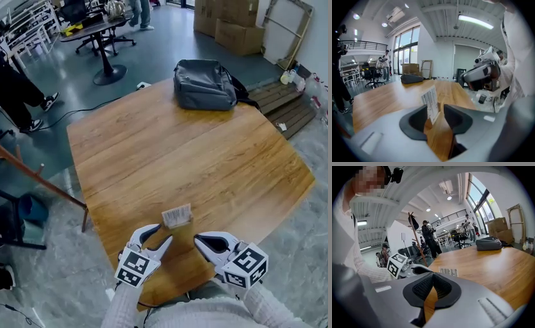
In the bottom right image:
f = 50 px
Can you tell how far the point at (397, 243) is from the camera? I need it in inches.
94.4 inches from the camera.

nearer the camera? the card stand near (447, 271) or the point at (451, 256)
Closer: the card stand near (447, 271)

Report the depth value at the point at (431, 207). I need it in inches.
Somewhere near 202.6 inches.

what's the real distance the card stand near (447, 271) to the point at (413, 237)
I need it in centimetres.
I'd say 448.7 centimetres.

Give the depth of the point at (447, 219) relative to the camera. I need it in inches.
Approximately 223.9 inches.

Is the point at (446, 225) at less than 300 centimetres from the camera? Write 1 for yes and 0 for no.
0

